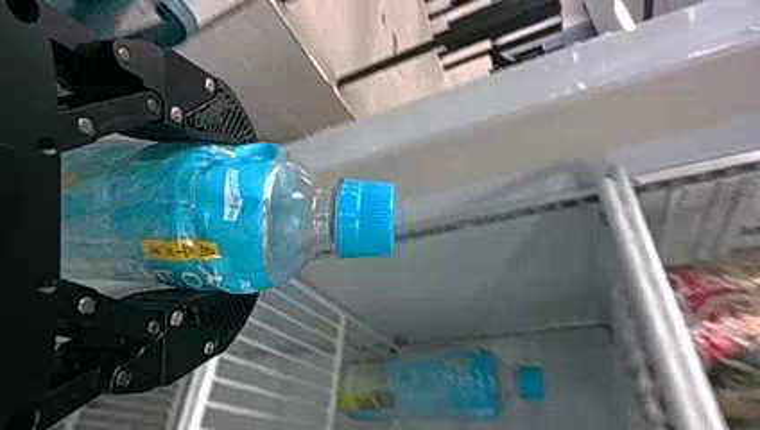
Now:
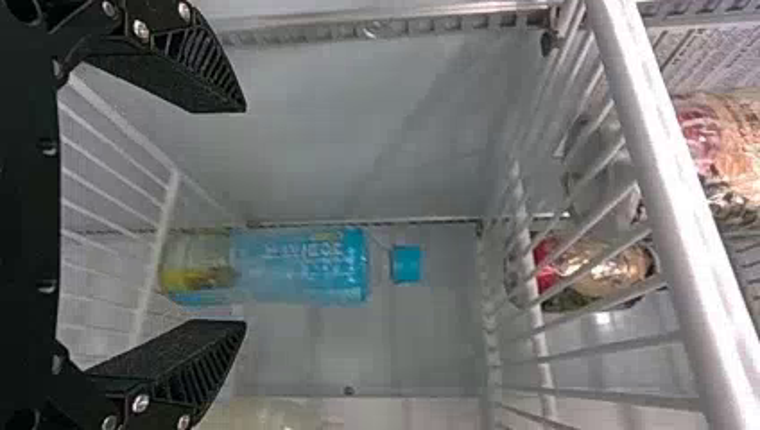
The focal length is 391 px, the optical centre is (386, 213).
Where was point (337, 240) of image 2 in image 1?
[467, 365]
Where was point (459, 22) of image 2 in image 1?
[530, 210]
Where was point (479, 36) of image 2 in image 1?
[549, 215]
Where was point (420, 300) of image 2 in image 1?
[560, 407]
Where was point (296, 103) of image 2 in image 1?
[422, 265]
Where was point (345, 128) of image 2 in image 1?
[461, 274]
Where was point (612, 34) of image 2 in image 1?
[624, 251]
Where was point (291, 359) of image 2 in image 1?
out of view
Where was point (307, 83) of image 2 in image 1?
[428, 254]
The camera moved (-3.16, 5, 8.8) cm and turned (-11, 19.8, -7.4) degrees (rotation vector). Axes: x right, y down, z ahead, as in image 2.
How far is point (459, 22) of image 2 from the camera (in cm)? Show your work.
Same point in image 1: (530, 210)
Lens distortion: small
Without the rotation = (530, 210) rotated by (11, -19.8, 7.4) degrees = (394, 145)
Disparity in y = 145 − 22 = 123 px
Pixels from centre = 145 − 213 = -68 px
Depth = (focal length × move down − pixels from centre × move ahead) / disparity = (391 × 5 − (-68) × 8.8) / 123 = (1955 − (-598.4)) / 123 = 2553.4 / 123 = 20.8 cm
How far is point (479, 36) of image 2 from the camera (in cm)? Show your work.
Same point in image 1: (549, 215)
Lens distortion: small
Without the rotation = (549, 215) rotated by (11, -19.8, 7.4) degrees = (410, 153)
Disparity in y = 153 − 36 = 117 px
Pixels from centre = 153 − 213 = -60 px
Depth = (focal length × move down − pixels from centre × move ahead) / disparity = (391 × 5 − (-60) × 8.8) / 117 = (1955 − (-528)) / 117 = 2483 / 117 = 21.2 cm
